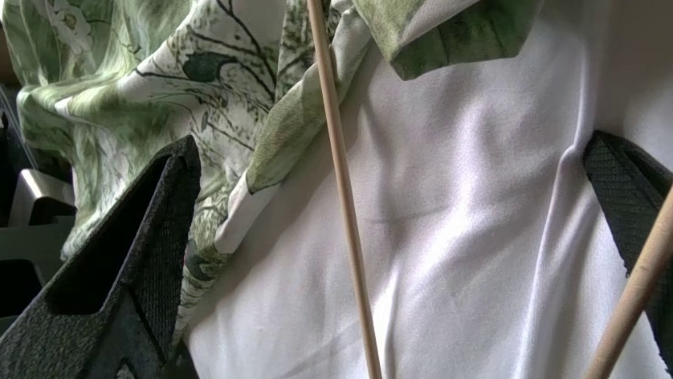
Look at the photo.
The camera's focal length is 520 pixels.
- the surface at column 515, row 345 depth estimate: 11.5 centimeters.
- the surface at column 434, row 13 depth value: 9.6 centimeters.
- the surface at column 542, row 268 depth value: 10.7 centimeters.
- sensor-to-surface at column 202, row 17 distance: 18.4 centimeters.
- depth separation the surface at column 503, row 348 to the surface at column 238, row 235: 8.9 centimeters.
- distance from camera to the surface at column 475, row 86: 11.6 centimeters.
